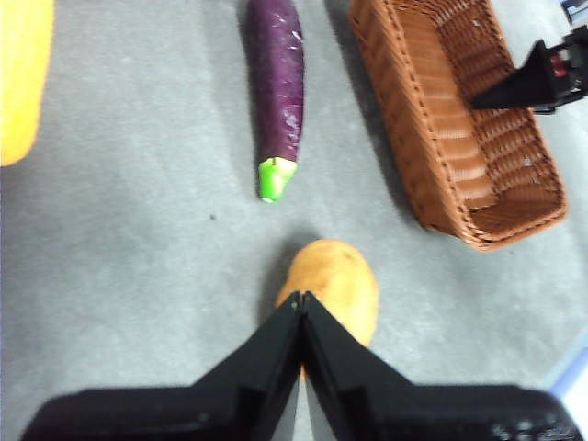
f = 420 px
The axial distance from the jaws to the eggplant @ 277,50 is 21.3 centimeters.
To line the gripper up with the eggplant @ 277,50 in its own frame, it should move 1.7 centimeters to the left and 8.1 centimeters up.
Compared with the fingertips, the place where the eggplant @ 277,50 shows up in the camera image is higher.
